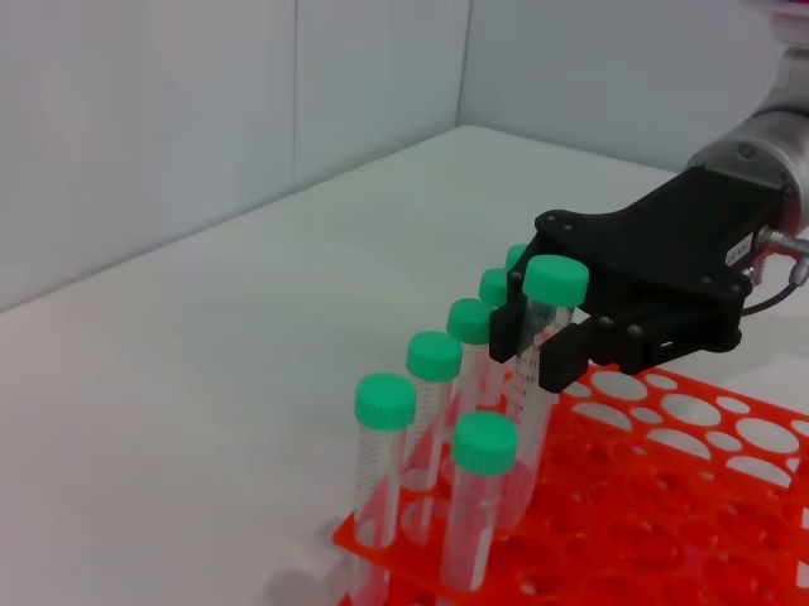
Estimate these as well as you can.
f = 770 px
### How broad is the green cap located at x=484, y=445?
around 20 mm

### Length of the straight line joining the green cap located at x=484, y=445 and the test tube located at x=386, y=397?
around 38 mm

